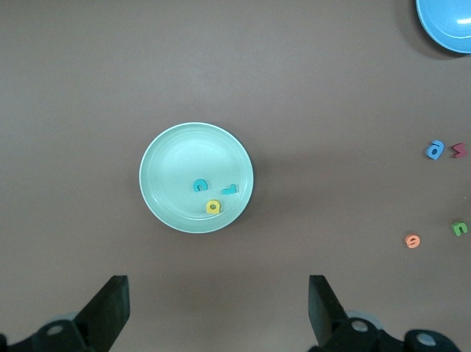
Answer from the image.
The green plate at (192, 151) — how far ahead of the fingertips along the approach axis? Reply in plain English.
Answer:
Along the gripper's pointing direction, the green plate at (192, 151) lies ahead of the fingertips by 38.5 cm.
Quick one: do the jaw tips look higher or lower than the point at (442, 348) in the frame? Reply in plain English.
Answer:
In the frame, the jaw tips appear higher than the point at (442, 348).
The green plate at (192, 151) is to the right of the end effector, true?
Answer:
No
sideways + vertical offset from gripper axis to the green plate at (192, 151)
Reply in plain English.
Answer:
In the gripper's frame, pointing the fingers straight at the green plate at (192, 151) calls for a shift of 7.4 cm to the left and 5.5 cm up.
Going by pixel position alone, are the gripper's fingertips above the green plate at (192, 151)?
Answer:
No.
